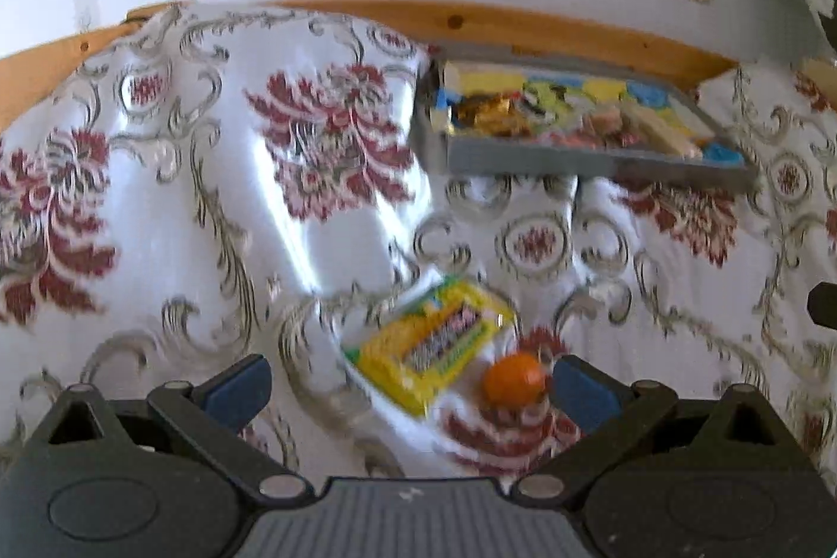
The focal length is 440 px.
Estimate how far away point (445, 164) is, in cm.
41.0
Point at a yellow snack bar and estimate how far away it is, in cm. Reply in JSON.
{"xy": [420, 352], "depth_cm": 25.2}
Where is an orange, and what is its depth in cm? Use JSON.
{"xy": [515, 382], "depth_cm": 24.5}
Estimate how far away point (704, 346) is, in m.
0.285
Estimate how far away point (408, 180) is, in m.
0.375
